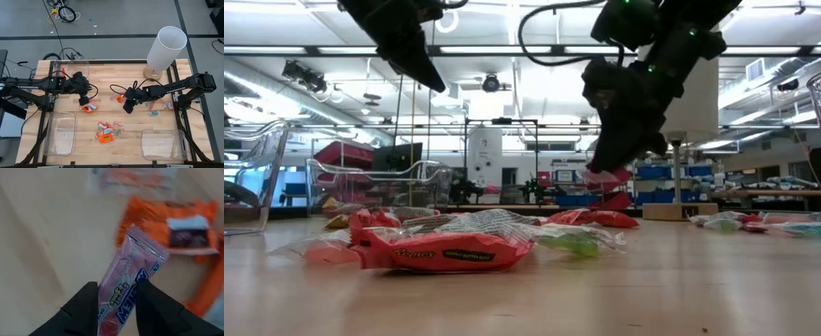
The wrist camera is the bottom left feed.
Q1. Across and up/down, how far is the pink wrapped sweet seen at 126,287 from where the TCP is pointing?
A1. right: 7 mm, up: 1 mm

Q2. Estimate the distance between the camera and the pink wrapped sweet seen at 126,287.
(A) 209 mm
(B) 108 mm
A2. (B)

